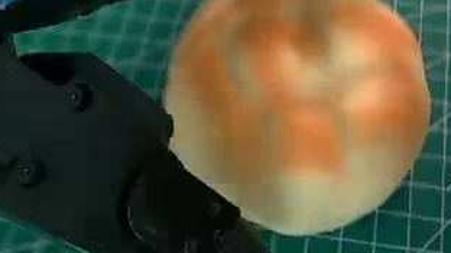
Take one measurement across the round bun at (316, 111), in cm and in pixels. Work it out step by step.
Physical size ~ 7.1 cm
Opposite edges: (197, 12), (399, 181)
Size in pixels = sqrt((399 - 197)**2 + (181 - 12)**2) = 263 px
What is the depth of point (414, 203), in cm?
16.9
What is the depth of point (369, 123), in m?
0.14
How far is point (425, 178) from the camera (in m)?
0.17
